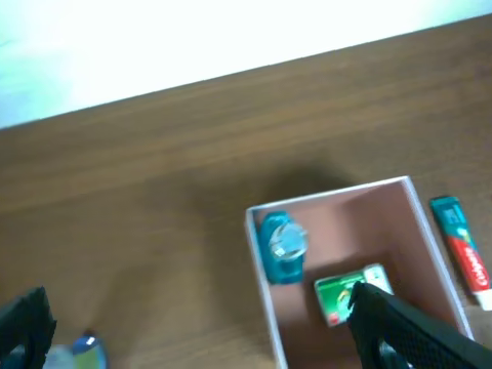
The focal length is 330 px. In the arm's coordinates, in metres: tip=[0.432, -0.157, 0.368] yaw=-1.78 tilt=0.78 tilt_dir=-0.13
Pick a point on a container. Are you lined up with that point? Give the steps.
Container: at (364, 223)
Going straight down, the gripper lands at: (226, 297)
Gap right in the picture ≈ 0.196 m
Gap up in the picture ≈ 0.099 m
Picture right, in the arm's axes = (cos(yaw), sin(yaw)) = (cos(-1.78), sin(-1.78)) = (-0.208, -0.978)
Picture up, in the arm's axes = (-sin(yaw), cos(yaw)) = (0.978, -0.208)
Move = gap right × picture right + gap up × picture up = 0.196 × (-0.208, -0.978) + 0.099 × (0.978, -0.208) = (0.056, -0.212) m
Target = tip + move = (0.432, -0.157) + (0.056, -0.212) = (0.488, -0.369) m
Length of the move = √(0.056² + (-0.212)²) = 0.219 m
Lined up (within 0.02 m)? 0.219 ≥ 0.02, so no
